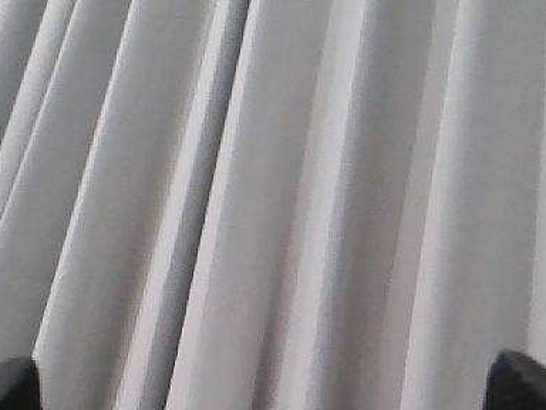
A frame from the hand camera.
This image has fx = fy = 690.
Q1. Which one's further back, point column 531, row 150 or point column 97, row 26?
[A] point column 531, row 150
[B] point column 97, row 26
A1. B

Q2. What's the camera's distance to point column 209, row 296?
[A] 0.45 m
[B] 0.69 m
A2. B

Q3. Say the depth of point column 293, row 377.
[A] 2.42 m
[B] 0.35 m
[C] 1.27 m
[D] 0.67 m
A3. D

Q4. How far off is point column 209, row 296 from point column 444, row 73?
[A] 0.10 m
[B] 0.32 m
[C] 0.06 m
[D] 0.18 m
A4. B

